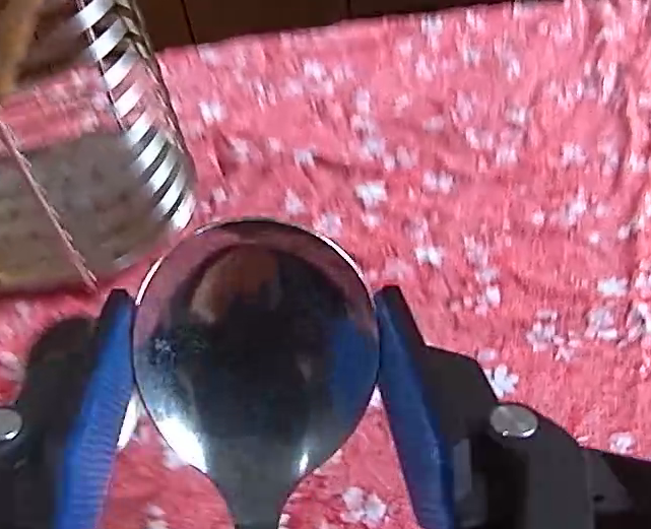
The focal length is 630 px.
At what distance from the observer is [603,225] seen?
0.681 feet

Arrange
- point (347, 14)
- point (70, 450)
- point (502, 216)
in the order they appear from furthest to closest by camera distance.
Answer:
1. point (347, 14)
2. point (502, 216)
3. point (70, 450)

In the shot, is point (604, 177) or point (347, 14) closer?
point (604, 177)

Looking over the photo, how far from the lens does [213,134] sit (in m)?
0.261

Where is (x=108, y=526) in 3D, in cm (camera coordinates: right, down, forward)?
(-5.7, 7.6, 15.7)

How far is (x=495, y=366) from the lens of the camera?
0.591 ft

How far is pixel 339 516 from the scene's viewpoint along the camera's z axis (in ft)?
0.512

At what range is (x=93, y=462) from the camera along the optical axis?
8.3 cm

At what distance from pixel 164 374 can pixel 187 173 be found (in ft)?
0.432

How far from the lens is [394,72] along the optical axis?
277 mm

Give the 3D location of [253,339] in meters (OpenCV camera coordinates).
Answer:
(-0.012, 0.013, 0.105)

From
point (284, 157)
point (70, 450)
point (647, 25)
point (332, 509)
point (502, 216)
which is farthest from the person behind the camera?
point (647, 25)

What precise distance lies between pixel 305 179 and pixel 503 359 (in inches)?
4.11

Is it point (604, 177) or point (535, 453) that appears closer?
point (535, 453)

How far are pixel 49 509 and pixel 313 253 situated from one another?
0.062 m

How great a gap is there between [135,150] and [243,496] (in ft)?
0.400

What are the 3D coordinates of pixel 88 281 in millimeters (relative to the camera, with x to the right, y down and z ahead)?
(-82, 8, 207)

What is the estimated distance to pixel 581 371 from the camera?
17.4cm

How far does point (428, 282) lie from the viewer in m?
0.202

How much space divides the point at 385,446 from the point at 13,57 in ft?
0.500

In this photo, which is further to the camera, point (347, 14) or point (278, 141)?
point (347, 14)

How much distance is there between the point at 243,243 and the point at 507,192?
0.143 m

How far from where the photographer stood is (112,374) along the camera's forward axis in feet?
0.319
